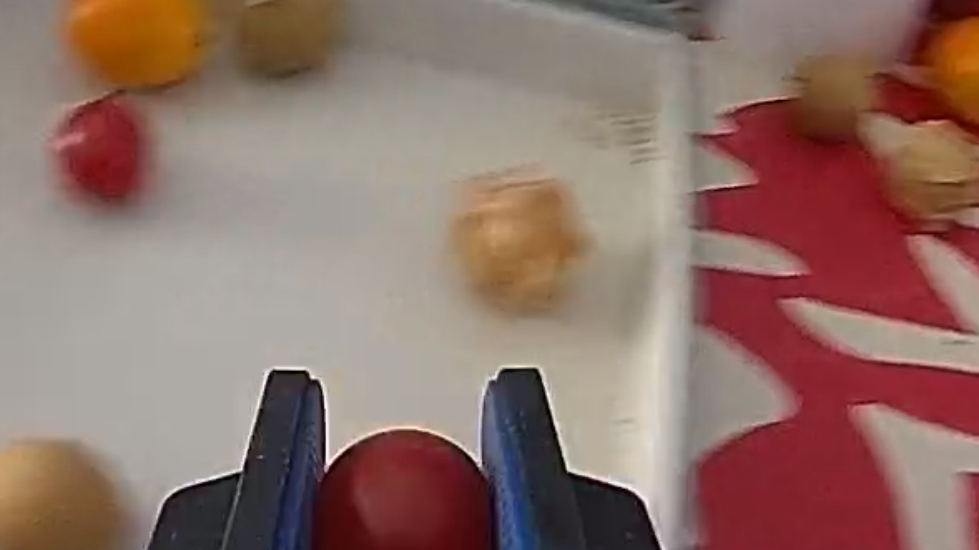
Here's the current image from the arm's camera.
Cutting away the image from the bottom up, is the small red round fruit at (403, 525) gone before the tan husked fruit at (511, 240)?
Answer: Yes.
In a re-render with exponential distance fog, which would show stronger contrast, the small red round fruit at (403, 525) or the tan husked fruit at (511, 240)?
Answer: The small red round fruit.
